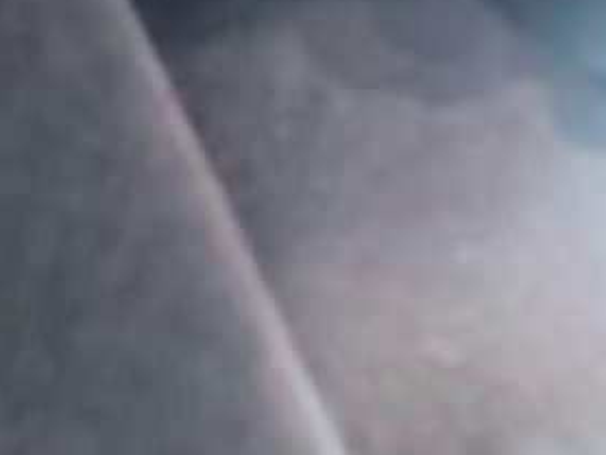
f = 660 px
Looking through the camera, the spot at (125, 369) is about 4 centimetres away.
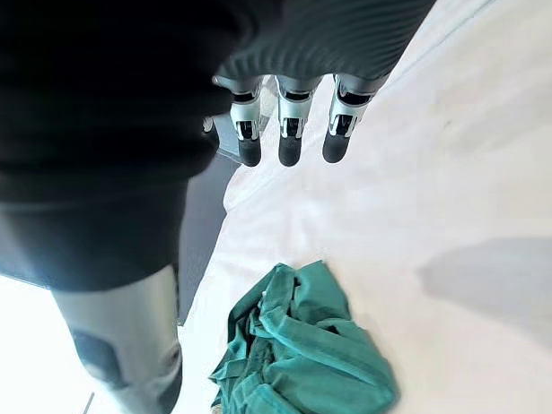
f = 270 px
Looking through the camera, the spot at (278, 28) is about 7 centimetres away.
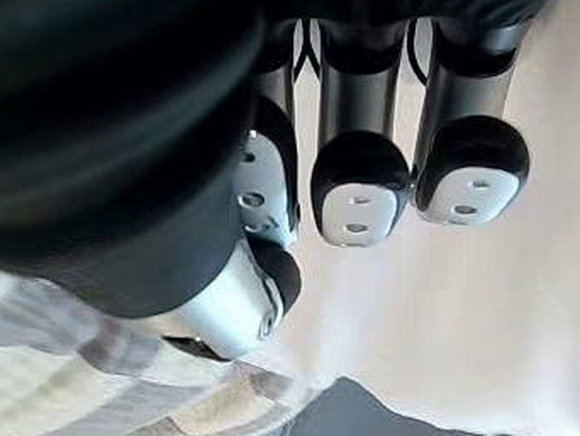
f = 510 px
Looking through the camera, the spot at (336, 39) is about 10 centimetres away.
